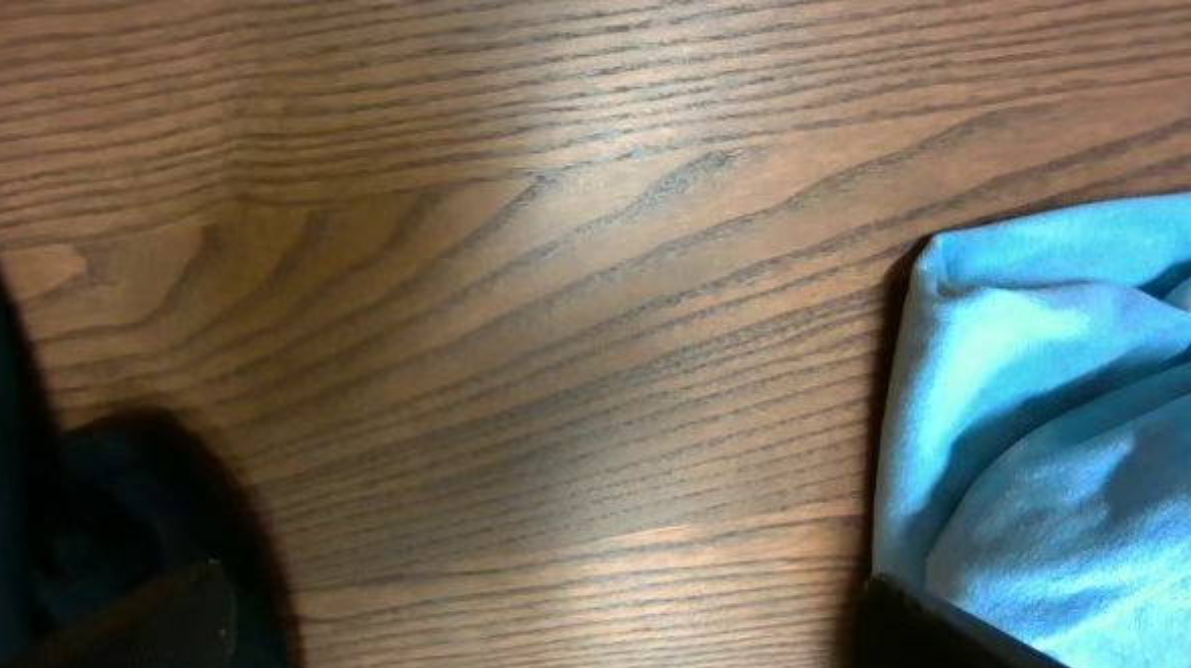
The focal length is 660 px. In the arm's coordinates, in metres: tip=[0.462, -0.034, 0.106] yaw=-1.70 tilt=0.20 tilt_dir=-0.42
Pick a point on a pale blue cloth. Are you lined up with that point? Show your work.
Pale blue cloth: at (1032, 525)
Where the gripper would land: (524, 379)
Offset right in the image ≈ 0.140 m
Offset up in the image ≈ -0.031 m
Image right, in the arm's axes = (cos(yaw), sin(yaw)) = (cos(-1.70), sin(-1.70)) = (-0.129, -0.992)
Image up, in the arm's axes = (-sin(yaw), cos(yaw)) = (0.992, -0.129)
Move = offset right × image right + offset up × image up = 0.140 × (-0.129, -0.992) + (-0.031) × (0.992, -0.129) = (-0.049, -0.135) m
Goal = tip + move = (0.462, -0.034) + (-0.049, -0.135) = (0.413, -0.169) m
Length of the move = √((-0.049)² + (-0.135)²) = 0.144 m
Lined up (within 0.02 m)? 0.144 ≥ 0.02, so no
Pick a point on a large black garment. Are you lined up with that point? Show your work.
Large black garment: at (49, 517)
Where the gripper would land: (524, 379)
Offset right in the image ≈ -0.133 m
Offset up in the image ≈ -0.032 m
Image right, in the arm's axes = (cos(yaw), sin(yaw)) = (cos(-1.70), sin(-1.70)) = (-0.129, -0.992)
Image up, in the arm's axes = (-sin(yaw), cos(yaw)) = (0.992, -0.129)
Move = offset right × image right + offset up × image up = -0.133 × (-0.129, -0.992) + (-0.032) × (0.992, -0.129) = (-0.015, 0.136) m
Goal = tip + move = (0.462, -0.034) + (-0.015, 0.136) = (0.447, 0.102) m
Length of the move = √((-0.015)² + 0.136²) = 0.137 m
Lined up (within 0.02 m)? 0.137 ≥ 0.02, so no
